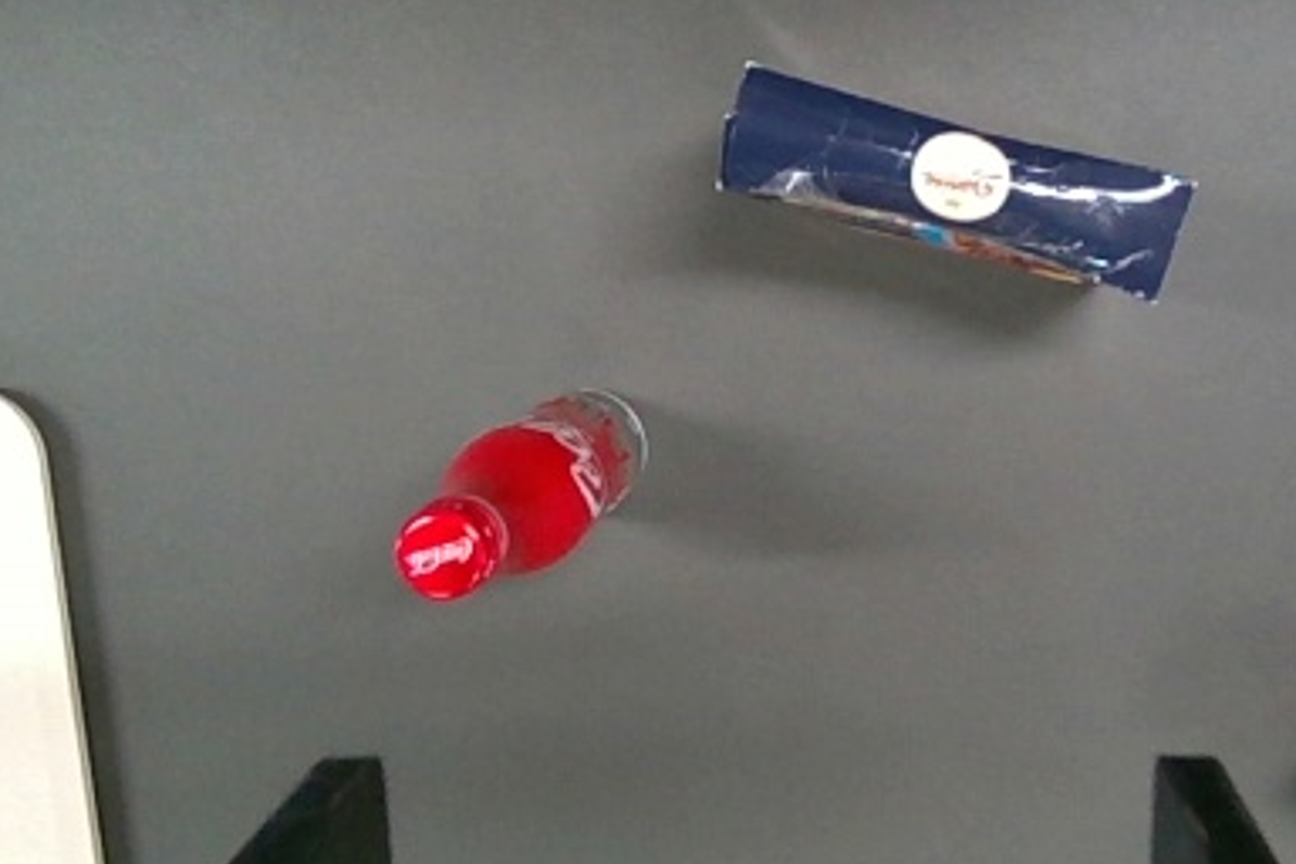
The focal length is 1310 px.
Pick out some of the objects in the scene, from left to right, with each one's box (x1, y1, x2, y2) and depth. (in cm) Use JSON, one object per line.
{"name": "red soda bottle", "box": [395, 392, 645, 604], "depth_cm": 42.2}
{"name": "dark blue box", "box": [719, 64, 1195, 300], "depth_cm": 42.9}

